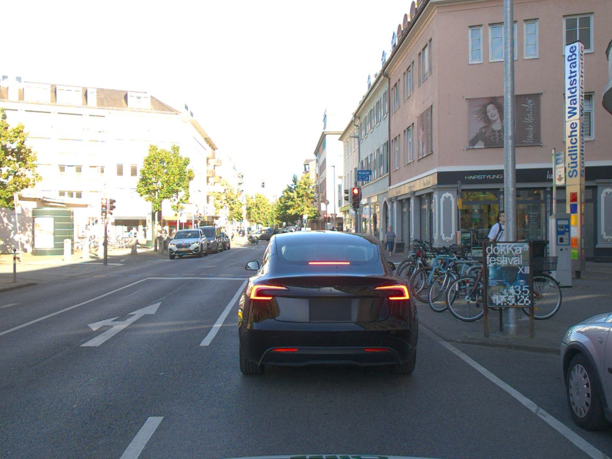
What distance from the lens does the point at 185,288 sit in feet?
51.7

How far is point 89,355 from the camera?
24.6 ft

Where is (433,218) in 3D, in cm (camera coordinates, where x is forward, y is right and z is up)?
(3022, 625, 52)

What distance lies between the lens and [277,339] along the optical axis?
5.76 metres

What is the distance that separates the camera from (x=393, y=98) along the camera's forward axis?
3850cm

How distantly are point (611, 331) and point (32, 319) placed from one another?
31.3 ft

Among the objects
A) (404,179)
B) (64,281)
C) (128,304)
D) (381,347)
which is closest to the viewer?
(381,347)

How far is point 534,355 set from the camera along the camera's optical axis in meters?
7.42

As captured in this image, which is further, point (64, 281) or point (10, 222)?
point (10, 222)

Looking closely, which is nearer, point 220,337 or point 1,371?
point 1,371

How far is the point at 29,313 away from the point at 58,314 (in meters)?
0.70

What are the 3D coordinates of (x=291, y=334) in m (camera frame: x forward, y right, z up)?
(5.70, -0.14, -0.92)

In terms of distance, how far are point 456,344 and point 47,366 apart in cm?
499

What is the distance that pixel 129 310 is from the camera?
1160 cm

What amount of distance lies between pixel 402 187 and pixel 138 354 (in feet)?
95.6

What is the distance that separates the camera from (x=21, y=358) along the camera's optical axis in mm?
7328

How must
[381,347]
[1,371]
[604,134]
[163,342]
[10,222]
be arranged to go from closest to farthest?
[381,347] < [1,371] < [163,342] < [604,134] < [10,222]

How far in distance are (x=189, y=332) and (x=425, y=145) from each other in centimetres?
2282

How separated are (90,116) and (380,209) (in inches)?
1981

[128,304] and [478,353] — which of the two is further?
[128,304]

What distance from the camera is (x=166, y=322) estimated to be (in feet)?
32.9

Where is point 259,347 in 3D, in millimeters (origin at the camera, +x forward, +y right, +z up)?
(5683, -426, -1029)

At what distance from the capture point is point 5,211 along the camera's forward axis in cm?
4006
